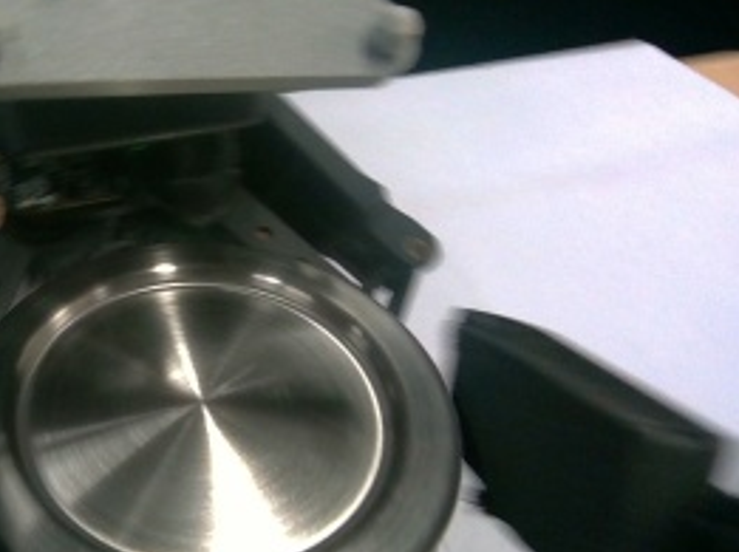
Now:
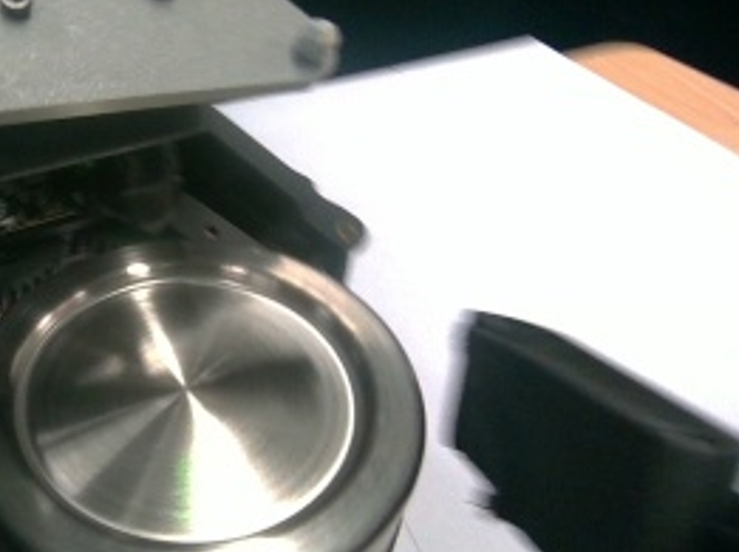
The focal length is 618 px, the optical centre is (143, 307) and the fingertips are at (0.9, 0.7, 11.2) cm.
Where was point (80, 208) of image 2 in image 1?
[125, 193]
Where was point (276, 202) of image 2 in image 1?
[339, 207]
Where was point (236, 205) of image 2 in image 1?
[297, 205]
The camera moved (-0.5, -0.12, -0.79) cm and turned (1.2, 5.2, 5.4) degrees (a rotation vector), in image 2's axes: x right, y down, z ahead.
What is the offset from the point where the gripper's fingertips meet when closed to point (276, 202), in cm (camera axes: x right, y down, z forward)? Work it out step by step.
In image 1: (339, 207)
Lens distortion: small
Corrected for the turn = (339, 207) rotated by (-1.2, -5.2, -5.4) degrees = (269, 208)
Disparity in x = 269 − 276 = -7 px, too small to triangulate
Depth by eye ≈ 14.6 cm
Right of the camera = (x − centre x) × depth / focal length = (276 − 143) × 14.6 / 618 = 3.1 cm
Down from the camera = (y − centre y) × depth / focal length = (202 − 307) × 14.6 / 618 = -2.5 cm
Offset = (right, down, depth) − fingertips = (3.1, -2.5, 14.6) − (0.9, 0.7, 11.2) = (2.2, -3.2, 3.4) cm
Between the fingers? no
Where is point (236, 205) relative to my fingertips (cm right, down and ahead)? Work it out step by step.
In image 1: (297, 205)
Lens distortion: small
Corrected for the turn = (297, 205) rotated by (-1.2, -5.2, -5.4) degrees = (229, 209)
Disparity in x = 229 − 236 = -7 px, too small to triangulate
Depth by eye ≈ 15.3 cm
Right of the camera = (x − centre x) × depth / focal length = (236 − 143) × 15.3 / 618 = 2.3 cm
Down from the camera = (y − centre y) × depth / focal length = (205 − 307) × 15.3 / 618 = -2.5 cm
Offset = (right, down, depth) − fingertips = (2.3, -2.5, 15.3) − (0.9, 0.7, 11.2) = (1.4, -3.2, 4.1) cm
Between the fingers? no
